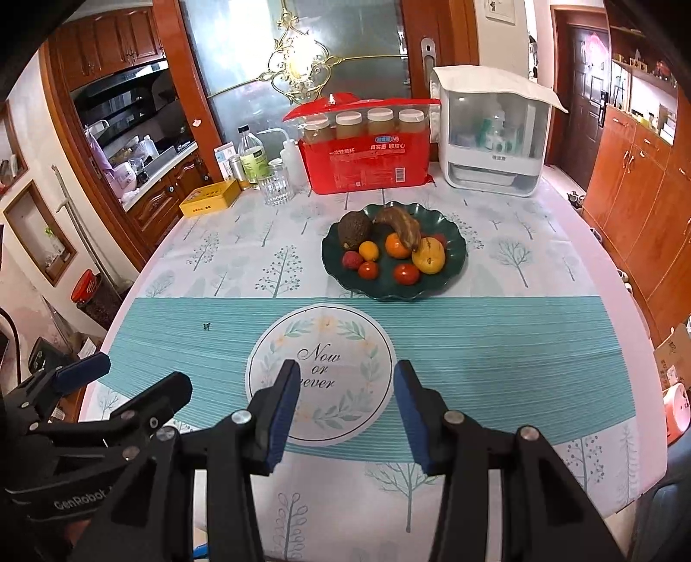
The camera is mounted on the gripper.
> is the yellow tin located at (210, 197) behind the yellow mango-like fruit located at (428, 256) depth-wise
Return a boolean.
True
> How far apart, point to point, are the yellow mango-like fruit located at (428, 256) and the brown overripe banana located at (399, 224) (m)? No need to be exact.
About 0.06 m
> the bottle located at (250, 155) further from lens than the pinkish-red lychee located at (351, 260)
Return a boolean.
True
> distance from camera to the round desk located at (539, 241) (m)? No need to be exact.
About 0.41 m
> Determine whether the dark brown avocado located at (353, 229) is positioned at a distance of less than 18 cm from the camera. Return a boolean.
False
